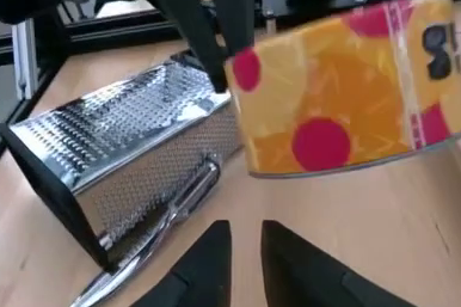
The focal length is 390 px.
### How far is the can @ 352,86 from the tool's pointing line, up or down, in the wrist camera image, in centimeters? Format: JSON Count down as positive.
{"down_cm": -4.4}

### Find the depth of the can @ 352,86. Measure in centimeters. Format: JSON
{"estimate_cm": 8.4}

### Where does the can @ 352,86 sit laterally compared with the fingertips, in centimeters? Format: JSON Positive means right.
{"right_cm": 1.9}

